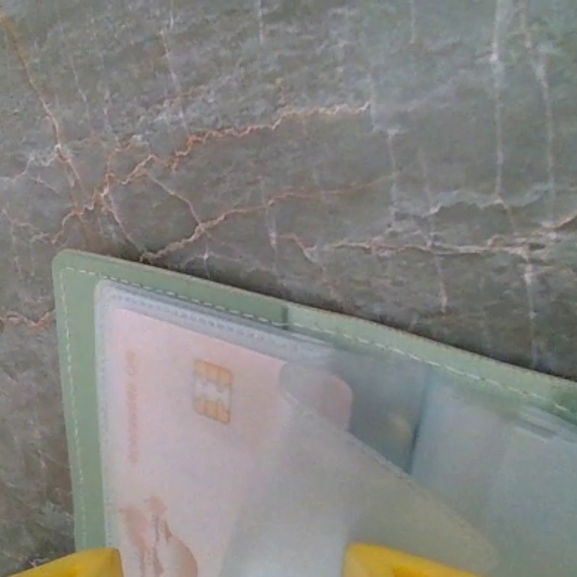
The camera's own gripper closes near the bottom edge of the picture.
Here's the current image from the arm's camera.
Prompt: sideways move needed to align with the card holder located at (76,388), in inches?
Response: 1.4 inches left

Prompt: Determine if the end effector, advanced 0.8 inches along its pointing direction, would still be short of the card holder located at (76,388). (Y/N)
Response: Y

